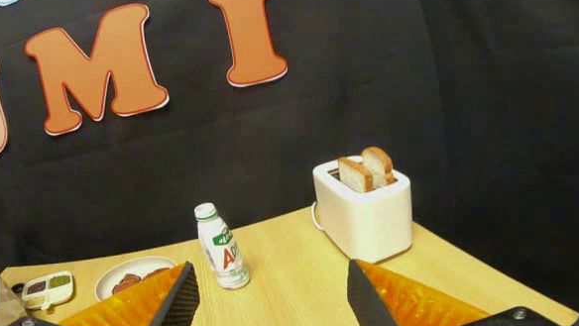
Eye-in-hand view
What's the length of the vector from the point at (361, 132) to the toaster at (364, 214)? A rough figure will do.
That's roughly 0.47 metres.
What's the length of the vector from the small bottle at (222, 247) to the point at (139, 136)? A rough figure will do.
That's roughly 0.44 metres.
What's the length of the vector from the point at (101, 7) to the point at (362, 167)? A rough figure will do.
That's roughly 0.76 metres.
